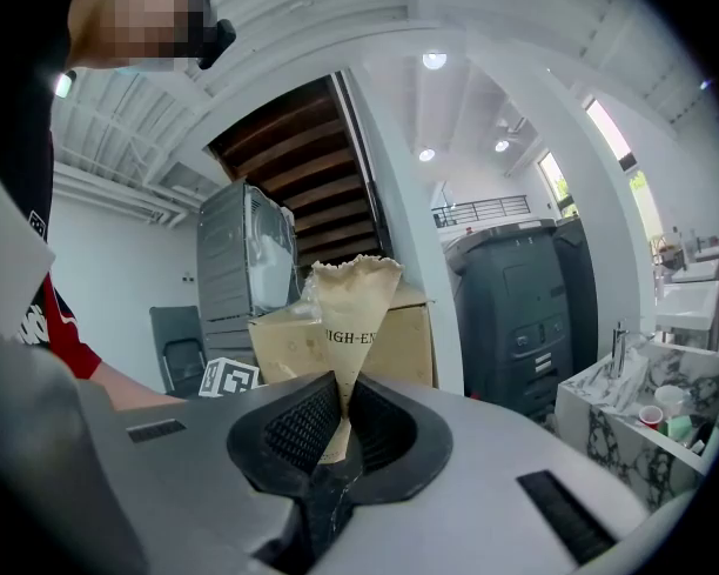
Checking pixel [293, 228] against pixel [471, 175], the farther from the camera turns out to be pixel [471, 175].
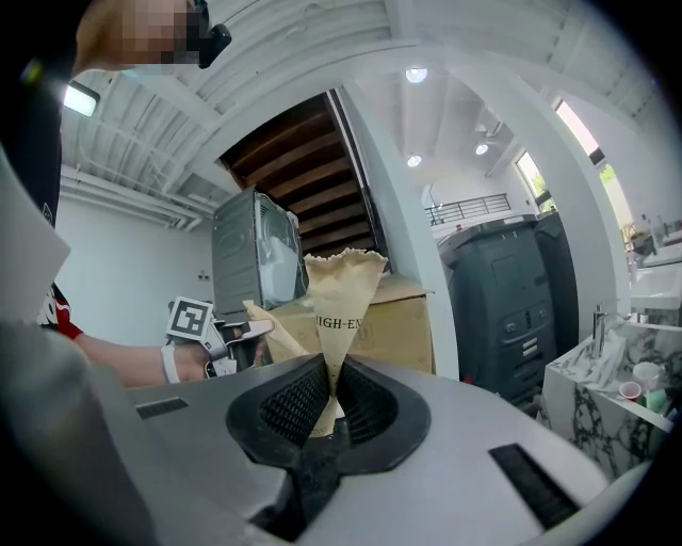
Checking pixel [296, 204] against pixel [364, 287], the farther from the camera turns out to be pixel [296, 204].
